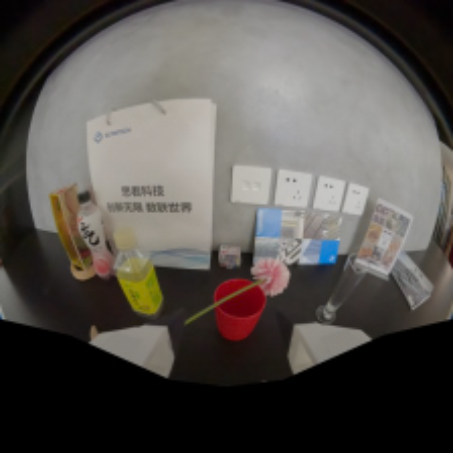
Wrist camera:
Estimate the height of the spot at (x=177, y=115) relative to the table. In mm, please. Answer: 324mm
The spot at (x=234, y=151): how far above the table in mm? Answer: 259mm
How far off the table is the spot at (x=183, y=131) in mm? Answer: 296mm
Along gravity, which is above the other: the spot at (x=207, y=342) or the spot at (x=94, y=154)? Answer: The spot at (x=94, y=154)
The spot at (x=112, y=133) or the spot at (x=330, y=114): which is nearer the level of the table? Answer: The spot at (x=112, y=133)
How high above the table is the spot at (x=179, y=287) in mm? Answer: 0mm
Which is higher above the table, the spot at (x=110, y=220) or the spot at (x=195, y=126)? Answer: The spot at (x=195, y=126)
